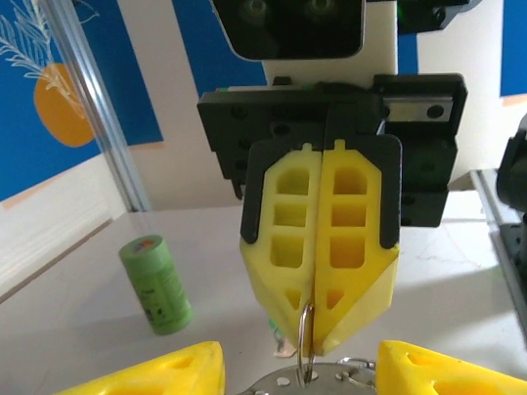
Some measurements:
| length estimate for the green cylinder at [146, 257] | 4.5 in |
